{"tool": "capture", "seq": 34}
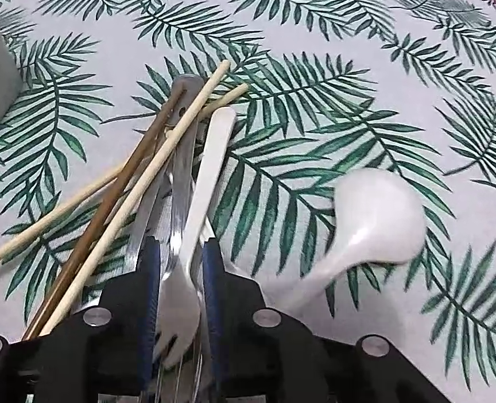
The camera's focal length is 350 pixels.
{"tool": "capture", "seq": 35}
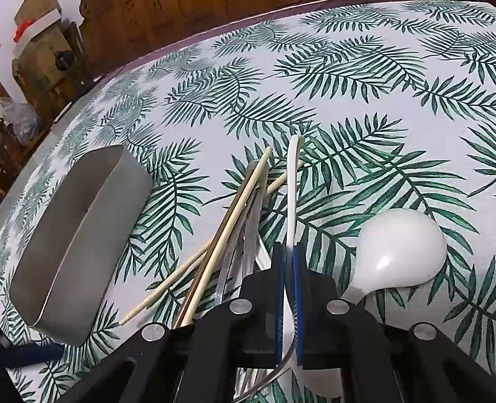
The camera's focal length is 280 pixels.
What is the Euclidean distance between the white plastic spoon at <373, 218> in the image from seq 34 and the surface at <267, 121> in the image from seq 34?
about 8.8 centimeters
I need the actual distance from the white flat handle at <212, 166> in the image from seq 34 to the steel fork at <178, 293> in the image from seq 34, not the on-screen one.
about 6.4 centimeters
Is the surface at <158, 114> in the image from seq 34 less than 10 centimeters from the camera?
no
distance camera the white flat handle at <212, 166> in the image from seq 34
about 17.0 centimeters
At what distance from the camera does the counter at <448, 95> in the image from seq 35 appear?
about 20.3 centimeters
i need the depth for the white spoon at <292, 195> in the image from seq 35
about 14.1 centimeters
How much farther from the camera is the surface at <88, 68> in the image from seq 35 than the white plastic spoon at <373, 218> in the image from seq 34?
152.1 centimeters
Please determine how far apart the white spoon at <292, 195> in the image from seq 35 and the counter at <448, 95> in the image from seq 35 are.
about 20.4 centimeters
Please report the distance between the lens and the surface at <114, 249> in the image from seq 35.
about 24.4 centimeters
